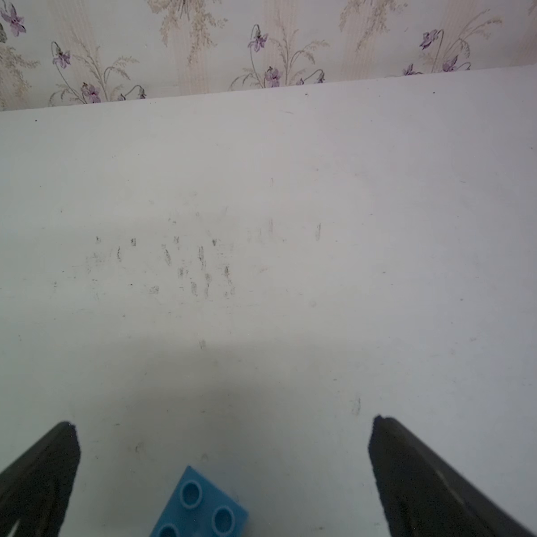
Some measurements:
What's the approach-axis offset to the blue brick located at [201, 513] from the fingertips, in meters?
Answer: Estimated 0.006 m.
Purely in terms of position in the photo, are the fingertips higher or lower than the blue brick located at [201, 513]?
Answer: The fingertips are higher in the photo.
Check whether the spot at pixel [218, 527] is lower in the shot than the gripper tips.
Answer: Yes.
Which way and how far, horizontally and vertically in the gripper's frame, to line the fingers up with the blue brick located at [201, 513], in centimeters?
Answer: Go 1.1 cm to the left and 5.5 cm down.
